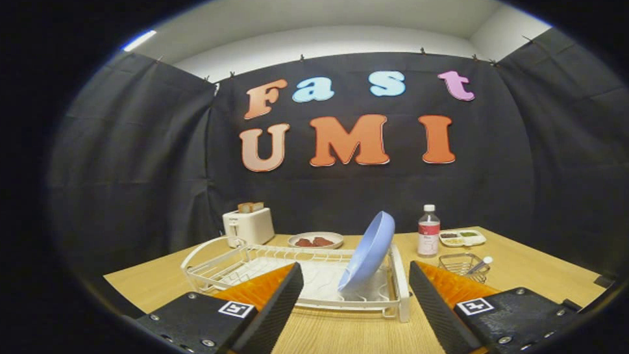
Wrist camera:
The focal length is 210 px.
- Tell me how far into the scene the surface at (181, 228) sits, measured from the camera. In cm, please.
- about 88.2 cm
- Is the surface at (265, 252) further away from the camera than the surface at (258, 211)?
- no
- Please report the distance between the lens and the surface at (388, 76). In cm, please.
- about 84.0 cm
